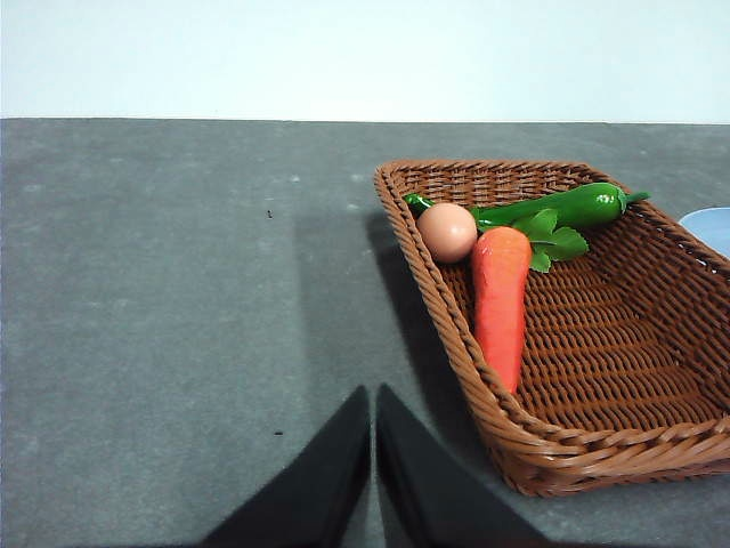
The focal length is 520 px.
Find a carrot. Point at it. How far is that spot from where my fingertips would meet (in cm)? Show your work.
Where the fingertips would meet: at (377, 399), depth ≈ 12.3 cm
Carrot: at (503, 251), depth ≈ 33.4 cm
Forward = object depth - fingertip depth = 33.4 - 12.3 = 21.1 cm
Right of the fingertips ≈ 8.3 cm
Down from the fingertips ≈ -4.4 cm
Total distance = √(forward² + right² + down²) = √(21.1² + 8.3² + (-4.4)²) = 23.1 cm
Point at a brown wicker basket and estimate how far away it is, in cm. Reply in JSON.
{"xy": [622, 399], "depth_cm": 28.5}
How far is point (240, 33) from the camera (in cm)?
63.3
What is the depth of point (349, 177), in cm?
55.6
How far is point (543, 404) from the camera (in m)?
0.278
